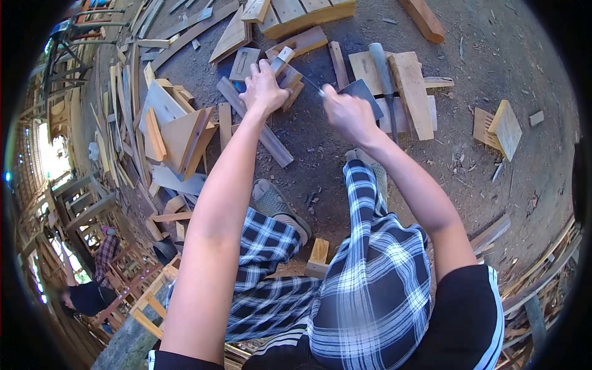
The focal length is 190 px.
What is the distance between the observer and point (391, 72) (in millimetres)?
319

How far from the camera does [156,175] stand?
2.169ft

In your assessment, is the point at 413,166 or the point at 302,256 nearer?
the point at 413,166

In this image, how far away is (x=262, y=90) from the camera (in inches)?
12.10

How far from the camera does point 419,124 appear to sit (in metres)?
0.31

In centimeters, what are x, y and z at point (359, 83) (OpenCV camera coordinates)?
(13.4, -22.1, 35.3)

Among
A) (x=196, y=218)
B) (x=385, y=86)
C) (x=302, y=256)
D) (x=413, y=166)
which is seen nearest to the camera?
(x=196, y=218)

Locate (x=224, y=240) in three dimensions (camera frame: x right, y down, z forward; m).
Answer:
(-0.085, 0.064, 0.200)

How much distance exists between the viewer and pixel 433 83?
0.30m

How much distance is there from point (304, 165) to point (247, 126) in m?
0.27

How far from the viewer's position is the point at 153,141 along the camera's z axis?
1.340ft

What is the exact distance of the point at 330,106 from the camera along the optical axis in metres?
0.32

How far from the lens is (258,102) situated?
295 millimetres

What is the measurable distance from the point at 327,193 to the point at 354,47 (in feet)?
1.31

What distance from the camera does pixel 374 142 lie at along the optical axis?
0.953 ft

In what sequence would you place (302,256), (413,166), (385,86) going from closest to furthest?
(413,166) → (385,86) → (302,256)

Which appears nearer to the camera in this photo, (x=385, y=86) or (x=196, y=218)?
(x=196, y=218)

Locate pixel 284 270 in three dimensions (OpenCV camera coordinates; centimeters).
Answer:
(-5.6, 34.1, 70.8)

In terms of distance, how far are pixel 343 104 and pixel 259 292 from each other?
0.40m

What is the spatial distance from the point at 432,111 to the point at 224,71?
1.861 ft

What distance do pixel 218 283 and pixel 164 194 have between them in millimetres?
830

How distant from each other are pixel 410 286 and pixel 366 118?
27.8 centimetres

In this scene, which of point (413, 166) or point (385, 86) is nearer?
point (413, 166)
